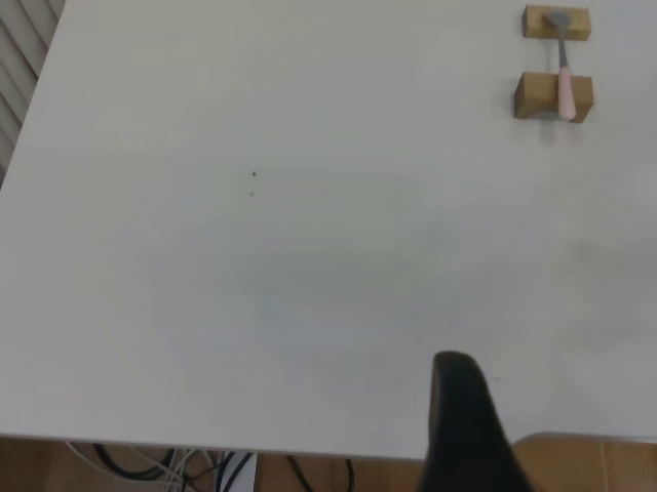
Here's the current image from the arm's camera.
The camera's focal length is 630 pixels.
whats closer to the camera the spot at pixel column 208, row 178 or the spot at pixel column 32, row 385 spot at pixel column 32, row 385
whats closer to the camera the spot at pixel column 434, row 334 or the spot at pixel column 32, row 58 spot at pixel column 434, row 334
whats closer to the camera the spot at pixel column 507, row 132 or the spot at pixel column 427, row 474 spot at pixel column 427, row 474
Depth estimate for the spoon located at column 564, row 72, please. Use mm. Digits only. 574
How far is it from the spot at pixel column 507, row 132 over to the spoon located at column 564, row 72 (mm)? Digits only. 71
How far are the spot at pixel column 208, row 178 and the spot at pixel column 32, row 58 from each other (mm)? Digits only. 297
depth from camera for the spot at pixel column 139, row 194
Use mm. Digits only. 567
